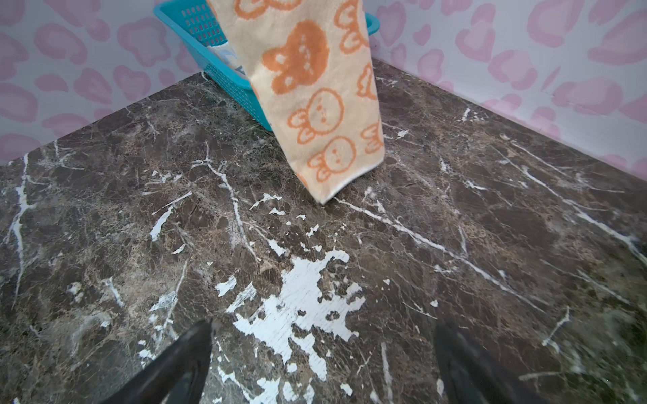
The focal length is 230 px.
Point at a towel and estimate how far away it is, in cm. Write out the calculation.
Pixel: (300, 42)
Endpoints: (260, 104), (369, 49)
Size in pixels = √((369 - 260)² + (104 - 49)²) = 122 px
Actual size ≈ 11.3 cm
Distance = focal length · actual size / size in pixels = 230 · 11.3 / 122 = 21.3 cm
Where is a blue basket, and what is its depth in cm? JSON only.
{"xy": [187, 15], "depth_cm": 45.0}
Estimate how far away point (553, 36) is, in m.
0.334
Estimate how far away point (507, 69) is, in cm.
39.0
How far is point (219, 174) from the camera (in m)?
0.344
